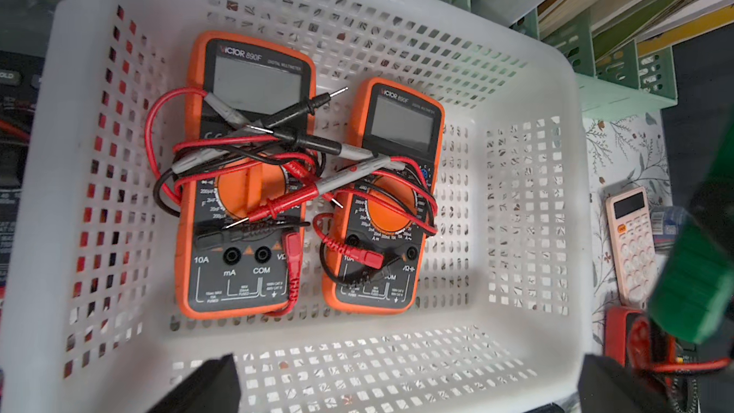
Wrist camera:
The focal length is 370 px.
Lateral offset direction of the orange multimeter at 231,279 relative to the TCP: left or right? Left.
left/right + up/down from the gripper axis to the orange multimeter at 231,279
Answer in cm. Left: 10.9 cm, down: 7.6 cm.
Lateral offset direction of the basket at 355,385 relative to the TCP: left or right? Left.
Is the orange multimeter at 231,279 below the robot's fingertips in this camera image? No.
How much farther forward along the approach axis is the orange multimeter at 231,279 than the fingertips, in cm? Approx. 11.6 cm.
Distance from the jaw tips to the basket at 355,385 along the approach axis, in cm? Approx. 9.4 cm.
